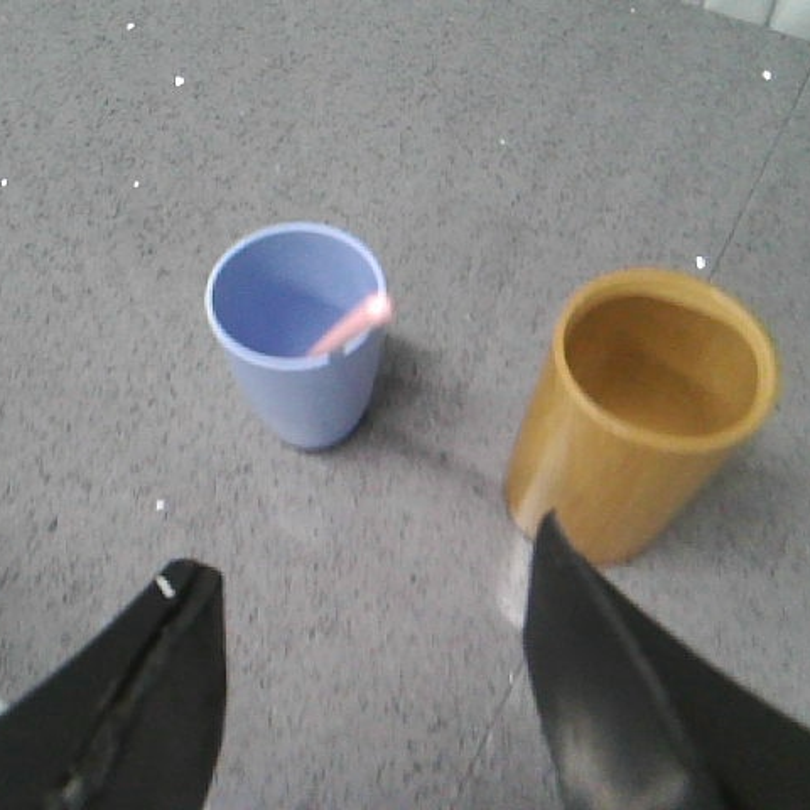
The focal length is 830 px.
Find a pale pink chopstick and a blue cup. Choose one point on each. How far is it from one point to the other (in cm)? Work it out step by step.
Pale pink chopstick: pixel (372, 313), depth ≈ 27.6 cm
Blue cup: pixel (289, 279), depth ≈ 39.4 cm
Difference across the image ≈ 4.5 cm
Depth difference = 39.4 - 27.6 = 11.8 cm
Total distance = √(difference across the image² + depth difference²) = √(4.5² + 11.8²) = 12.6 cm
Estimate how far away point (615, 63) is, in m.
0.587
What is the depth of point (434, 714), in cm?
36.8
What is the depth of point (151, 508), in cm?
42.1
